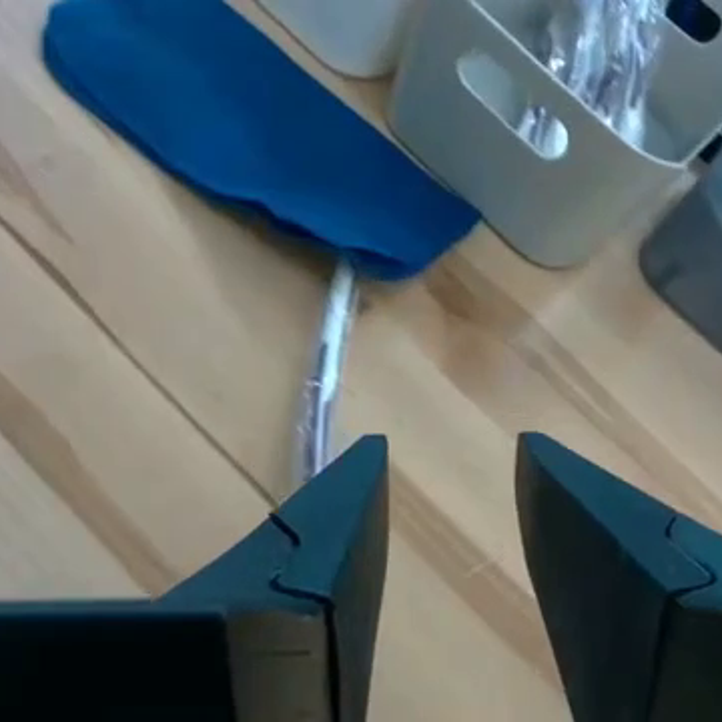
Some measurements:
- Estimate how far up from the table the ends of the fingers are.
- The drop is 11.5cm.
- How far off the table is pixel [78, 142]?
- It's 0.0cm up.
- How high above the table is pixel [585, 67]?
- Its height is 4.1cm.
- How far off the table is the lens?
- It's 20.8cm up.
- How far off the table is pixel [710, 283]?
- Its height is 2.4cm.
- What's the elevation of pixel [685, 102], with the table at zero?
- It's 2.6cm up.
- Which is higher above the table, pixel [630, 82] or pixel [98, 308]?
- It's pixel [630, 82].
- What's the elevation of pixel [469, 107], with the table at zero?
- It's 4.5cm up.
